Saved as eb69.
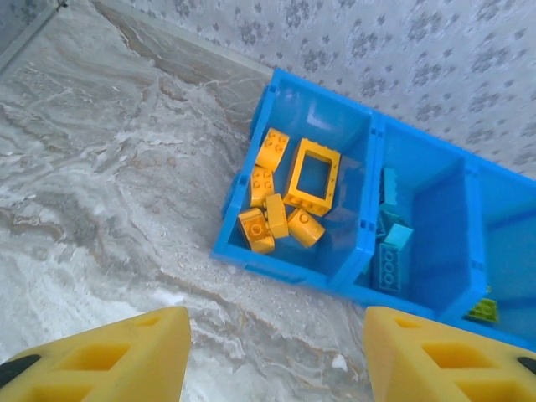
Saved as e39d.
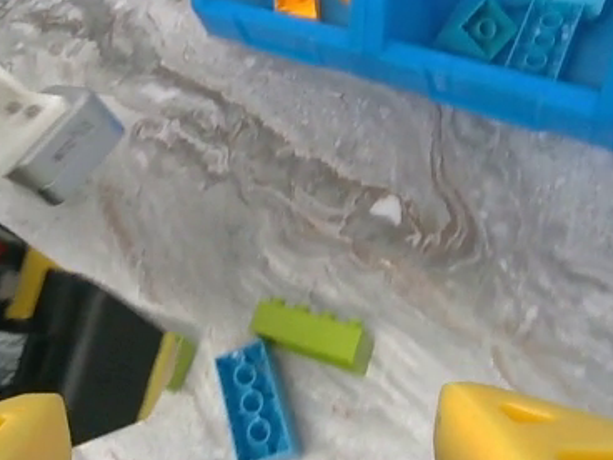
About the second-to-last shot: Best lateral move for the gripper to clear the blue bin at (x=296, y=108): left.
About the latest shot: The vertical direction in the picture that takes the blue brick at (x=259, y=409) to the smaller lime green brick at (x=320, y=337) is up.
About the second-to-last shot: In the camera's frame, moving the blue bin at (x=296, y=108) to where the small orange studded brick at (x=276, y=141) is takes 3 centimeters left, 4 centimeters down and 1 centimeter forward.
